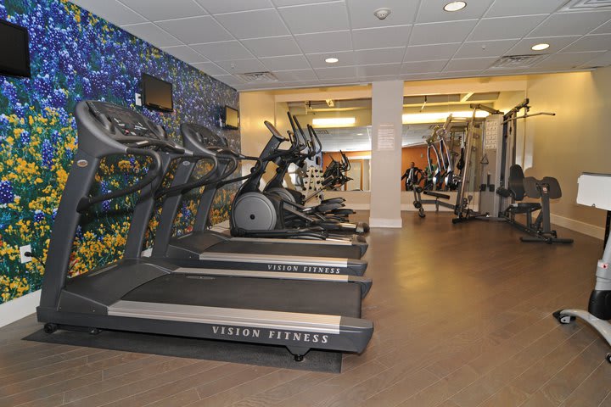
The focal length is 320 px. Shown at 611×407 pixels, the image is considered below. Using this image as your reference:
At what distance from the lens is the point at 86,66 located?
9.43ft

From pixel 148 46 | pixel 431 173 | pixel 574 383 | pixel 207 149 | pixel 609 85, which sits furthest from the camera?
pixel 431 173

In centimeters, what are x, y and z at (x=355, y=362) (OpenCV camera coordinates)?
(28, 89, 180)

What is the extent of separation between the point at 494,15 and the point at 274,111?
5.62 meters

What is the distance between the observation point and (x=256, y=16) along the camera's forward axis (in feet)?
9.90

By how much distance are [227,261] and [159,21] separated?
2.42 metres

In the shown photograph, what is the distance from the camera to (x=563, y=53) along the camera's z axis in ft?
13.5

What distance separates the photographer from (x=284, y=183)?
824cm

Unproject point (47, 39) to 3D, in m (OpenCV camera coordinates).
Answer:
(-2.02, -1.29, 2.51)

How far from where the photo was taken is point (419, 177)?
26.1 feet

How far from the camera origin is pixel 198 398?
1520 millimetres

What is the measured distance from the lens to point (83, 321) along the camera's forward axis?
6.56 feet

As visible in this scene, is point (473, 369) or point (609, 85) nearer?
point (473, 369)

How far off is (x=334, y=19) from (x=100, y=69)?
2.28 metres

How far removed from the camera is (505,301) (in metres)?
2.56

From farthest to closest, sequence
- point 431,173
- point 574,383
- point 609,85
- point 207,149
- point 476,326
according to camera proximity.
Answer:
point 431,173, point 609,85, point 207,149, point 476,326, point 574,383

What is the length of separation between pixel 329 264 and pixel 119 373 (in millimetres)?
1682

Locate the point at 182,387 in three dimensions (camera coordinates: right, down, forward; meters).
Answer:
(-0.61, 0.92, 1.60)

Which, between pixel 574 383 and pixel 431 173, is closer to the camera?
pixel 574 383

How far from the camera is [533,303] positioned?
2.53 metres

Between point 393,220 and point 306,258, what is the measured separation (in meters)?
3.27

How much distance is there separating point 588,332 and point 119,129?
330cm

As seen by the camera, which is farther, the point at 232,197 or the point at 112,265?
the point at 232,197
